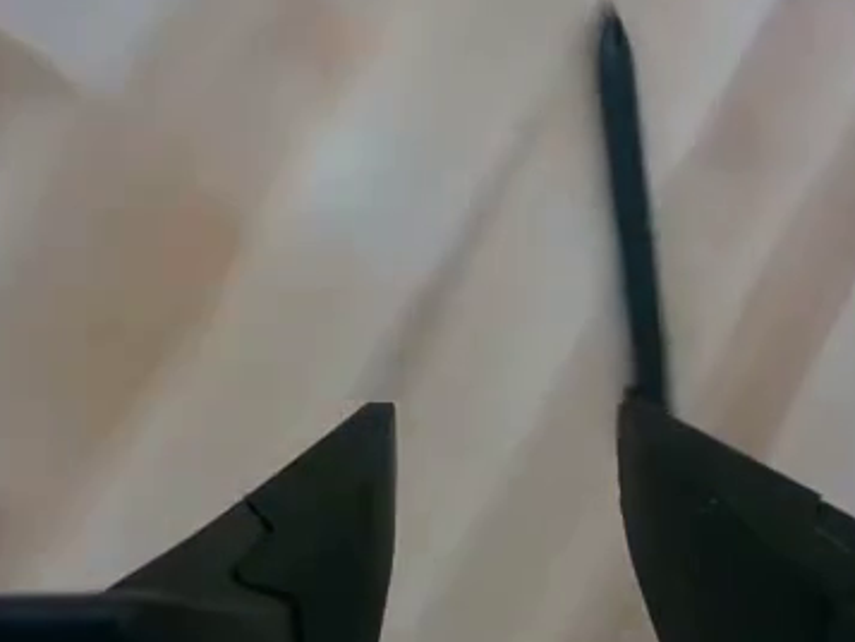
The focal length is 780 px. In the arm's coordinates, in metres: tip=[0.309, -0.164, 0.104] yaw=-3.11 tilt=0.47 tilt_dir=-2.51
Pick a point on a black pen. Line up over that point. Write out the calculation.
Black pen: at (626, 200)
Where the gripper would land: (337, 348)
Gap right in the picture ≈ 0.080 m
Gap up in the picture ≈ 0.037 m
Picture right, in the arm's axes = (cos(yaw), sin(yaw)) = (cos(-3.11), sin(-3.11)) = (-1.000, -0.032)
Picture up, in the arm's axes = (-sin(yaw), cos(yaw)) = (0.032, -1.000)
Move = gap right × picture right + gap up × picture up = 0.080 × (-1.000, -0.032) + 0.037 × (0.032, -1.000) = (-0.079, -0.040) m
Goal = tip + move = (0.309, -0.164) + (-0.079, -0.040) = (0.230, -0.204) m
Distance to move = √((-0.079)² + (-0.040)²) = 0.089 m
Lined up before moving (within 0.02 m)? 0.089 ≥ 0.02, so no
